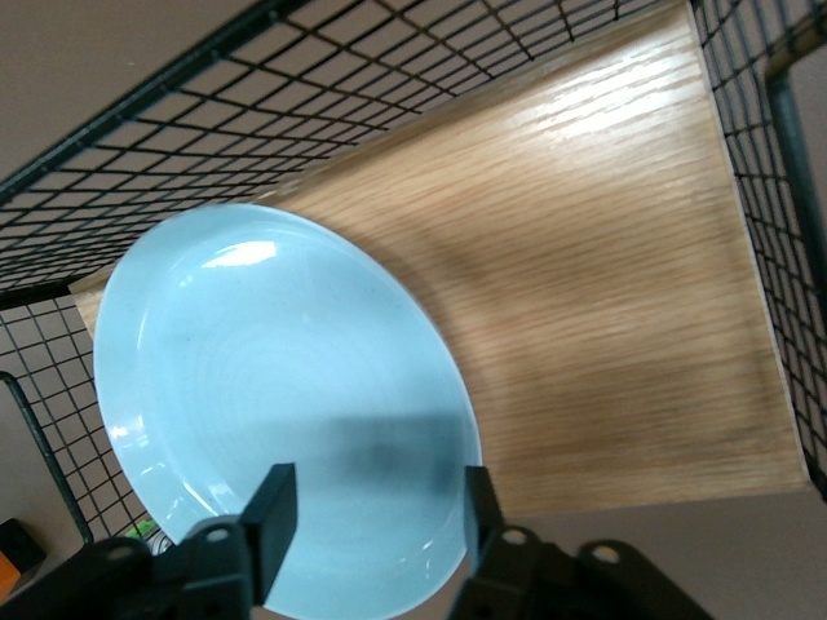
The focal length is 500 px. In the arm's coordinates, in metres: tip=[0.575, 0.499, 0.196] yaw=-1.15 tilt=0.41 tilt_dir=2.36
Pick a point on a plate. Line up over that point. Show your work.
Plate: at (260, 345)
Spot straight below the gripper: (416, 449)
Offset right in the image ≈ -0.069 m
Offset up in the image ≈ 0.033 m
Image right, in the arm's axes = (cos(yaw), sin(yaw)) = (cos(-1.15), sin(-1.15)) = (0.408, -0.913)
Image up, in the arm's axes = (-sin(yaw), cos(yaw)) = (0.913, 0.408)
Move = offset right * image right + offset up * image up = -0.069 * (0.408, -0.913) + 0.033 * (0.913, 0.408) = (0.002, 0.076) m
New position = tip + move = (0.575, 0.499) + (0.002, 0.076) = (0.577, 0.575) m
Length of the move = sqrt(0.002^2 + 0.076^2) = 0.076 m
Lined up already (within 0.02 m)? 0.076 >= 0.02, so no
